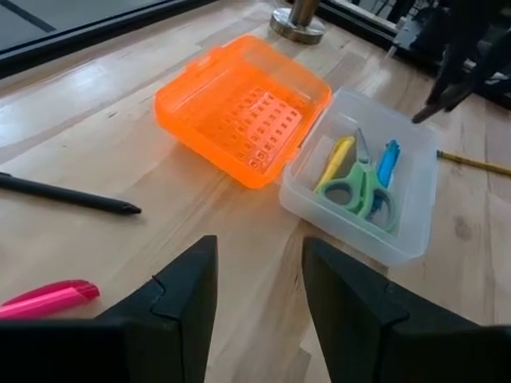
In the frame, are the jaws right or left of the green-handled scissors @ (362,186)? left
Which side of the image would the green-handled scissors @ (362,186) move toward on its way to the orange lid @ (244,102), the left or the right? left
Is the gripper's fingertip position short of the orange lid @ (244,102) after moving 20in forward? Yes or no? no
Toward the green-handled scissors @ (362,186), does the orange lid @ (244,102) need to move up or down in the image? down
